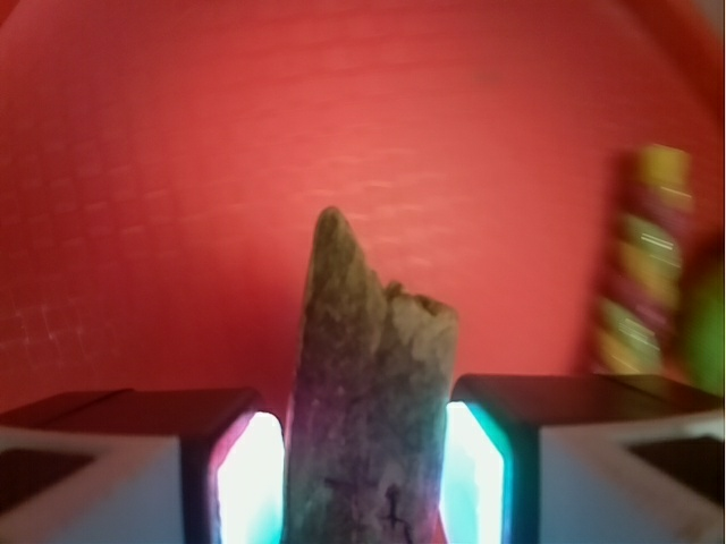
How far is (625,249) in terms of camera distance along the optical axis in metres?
0.12

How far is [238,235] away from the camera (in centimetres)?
10.7

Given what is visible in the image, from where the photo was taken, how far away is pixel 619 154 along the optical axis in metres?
0.12

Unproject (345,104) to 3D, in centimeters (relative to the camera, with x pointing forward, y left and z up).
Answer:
(10.7, 0.0, 5.0)

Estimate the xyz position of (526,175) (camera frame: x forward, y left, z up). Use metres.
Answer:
(0.118, -0.059, 0.033)

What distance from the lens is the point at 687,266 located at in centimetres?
12.6

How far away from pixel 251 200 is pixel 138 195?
0.03 metres

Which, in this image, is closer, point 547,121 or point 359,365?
point 359,365

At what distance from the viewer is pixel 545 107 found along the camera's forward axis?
0.12 meters

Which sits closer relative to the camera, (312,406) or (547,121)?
(312,406)

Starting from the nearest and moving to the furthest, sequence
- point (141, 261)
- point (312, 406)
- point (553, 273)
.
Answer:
point (312, 406) < point (141, 261) < point (553, 273)

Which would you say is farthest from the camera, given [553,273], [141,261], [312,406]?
[553,273]

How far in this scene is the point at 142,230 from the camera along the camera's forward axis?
0.10 metres

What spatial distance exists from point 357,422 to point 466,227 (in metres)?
0.07

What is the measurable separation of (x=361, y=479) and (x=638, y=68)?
0.524ft

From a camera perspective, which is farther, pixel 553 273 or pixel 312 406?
pixel 553 273

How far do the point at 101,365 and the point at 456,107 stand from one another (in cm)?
13.1

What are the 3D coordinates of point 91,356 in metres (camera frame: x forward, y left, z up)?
(0.104, 0.073, -0.023)

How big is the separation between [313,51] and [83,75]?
64 mm

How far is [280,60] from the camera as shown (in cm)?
10.3

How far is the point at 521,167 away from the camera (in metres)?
0.12

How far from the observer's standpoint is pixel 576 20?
0.12 meters

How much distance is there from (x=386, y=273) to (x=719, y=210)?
0.452 feet
